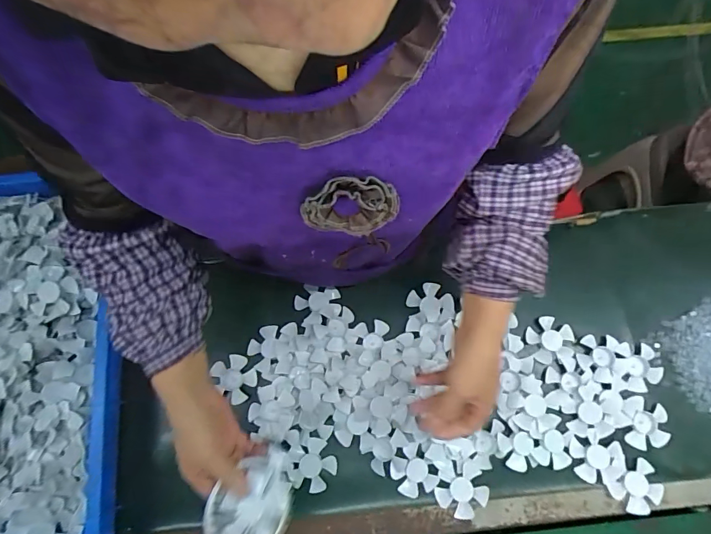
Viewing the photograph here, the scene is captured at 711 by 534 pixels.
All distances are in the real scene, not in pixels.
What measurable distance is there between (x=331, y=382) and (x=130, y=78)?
0.507 metres

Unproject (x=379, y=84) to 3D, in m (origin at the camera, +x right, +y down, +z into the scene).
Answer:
(0.014, -0.105, 0.242)

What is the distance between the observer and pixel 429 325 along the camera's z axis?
667mm

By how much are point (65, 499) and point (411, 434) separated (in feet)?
1.643

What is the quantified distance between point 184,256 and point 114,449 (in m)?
0.355

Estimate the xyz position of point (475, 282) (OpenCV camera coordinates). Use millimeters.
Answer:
(131, 17, 458)

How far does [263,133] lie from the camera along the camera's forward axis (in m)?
0.264

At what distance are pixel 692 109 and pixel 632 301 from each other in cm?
132.0

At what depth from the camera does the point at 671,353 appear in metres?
0.664

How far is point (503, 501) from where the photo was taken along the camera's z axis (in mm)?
618

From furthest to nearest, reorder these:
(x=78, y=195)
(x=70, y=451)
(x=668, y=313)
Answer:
1. (x=668, y=313)
2. (x=70, y=451)
3. (x=78, y=195)

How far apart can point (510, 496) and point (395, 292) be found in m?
0.343

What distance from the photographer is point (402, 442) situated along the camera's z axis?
611 millimetres

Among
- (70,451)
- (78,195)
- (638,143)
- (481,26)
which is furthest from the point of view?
(638,143)

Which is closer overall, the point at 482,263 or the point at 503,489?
the point at 482,263

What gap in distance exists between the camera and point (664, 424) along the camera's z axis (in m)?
0.632

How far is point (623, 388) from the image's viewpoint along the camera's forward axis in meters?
0.648

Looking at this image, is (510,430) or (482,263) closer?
(482,263)

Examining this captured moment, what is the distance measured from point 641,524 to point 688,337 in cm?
29.9

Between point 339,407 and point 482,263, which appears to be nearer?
point 482,263

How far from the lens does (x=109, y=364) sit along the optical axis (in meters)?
0.605

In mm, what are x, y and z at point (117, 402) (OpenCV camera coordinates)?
(-355, 202, 628)

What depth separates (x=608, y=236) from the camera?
2.432 ft
